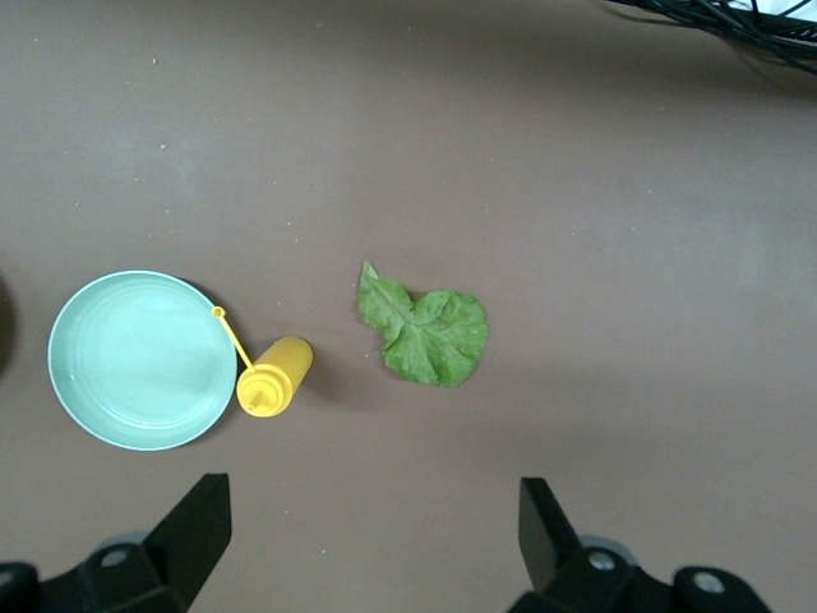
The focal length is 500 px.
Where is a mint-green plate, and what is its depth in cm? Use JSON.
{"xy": [141, 351], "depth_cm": 54.8}
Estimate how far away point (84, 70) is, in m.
0.517
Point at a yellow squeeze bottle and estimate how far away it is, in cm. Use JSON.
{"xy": [271, 379], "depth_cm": 41.2}
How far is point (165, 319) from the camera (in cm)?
54.6
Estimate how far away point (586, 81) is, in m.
0.545
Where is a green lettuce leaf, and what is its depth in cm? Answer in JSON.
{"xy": [435, 335], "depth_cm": 56.2}
